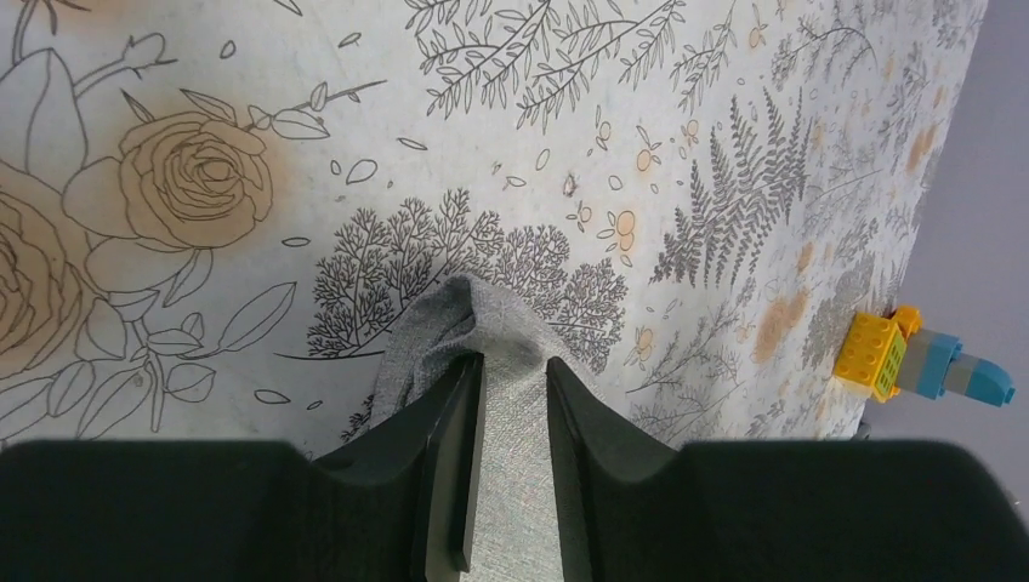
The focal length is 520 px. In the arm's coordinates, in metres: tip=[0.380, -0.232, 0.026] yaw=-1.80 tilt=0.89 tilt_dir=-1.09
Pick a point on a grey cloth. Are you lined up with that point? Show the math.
Grey cloth: pixel (470, 315)
Where the gripper would land if lowered straight down: (495, 355)
Gap right in the image: about -0.004 m
Gap up in the image: about 0.012 m
Image right, in the arm's axes = (cos(yaw), sin(yaw)) = (cos(-1.80), sin(-1.80)) = (-0.227, -0.974)
Image up, in the arm's axes = (-sin(yaw), cos(yaw)) = (0.974, -0.227)
Move = gap right * image right + gap up * image up = -0.004 * (-0.227, -0.974) + 0.012 * (0.974, -0.227) = (0.013, 0.001) m
Goal = tip + move = (0.380, -0.232) + (0.013, 0.001) = (0.393, -0.231) m
Distance to move = sqrt(0.013^2 + 0.001^2) = 0.013 m
Lined up (within 0.02 m)? 0.013 < 0.02, so yes
